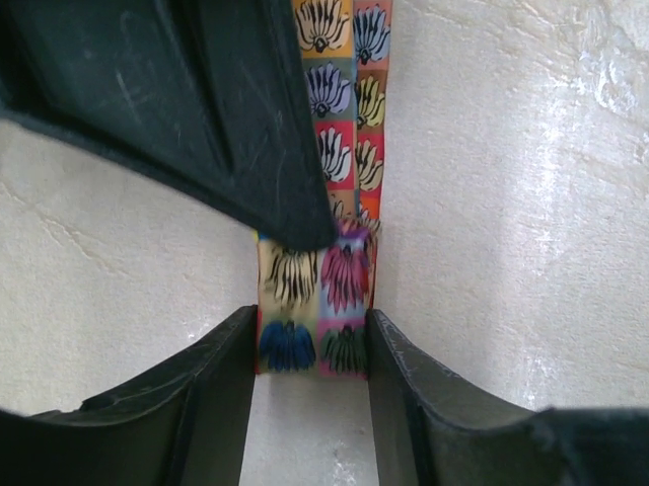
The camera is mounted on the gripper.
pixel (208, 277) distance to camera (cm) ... 16.3
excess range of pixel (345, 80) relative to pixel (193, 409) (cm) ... 6.1
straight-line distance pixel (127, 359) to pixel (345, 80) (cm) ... 13.0
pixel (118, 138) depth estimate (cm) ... 10.0
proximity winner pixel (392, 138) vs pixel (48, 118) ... pixel (48, 118)
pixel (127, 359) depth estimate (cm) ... 16.7
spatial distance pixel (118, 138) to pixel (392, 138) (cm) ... 8.9
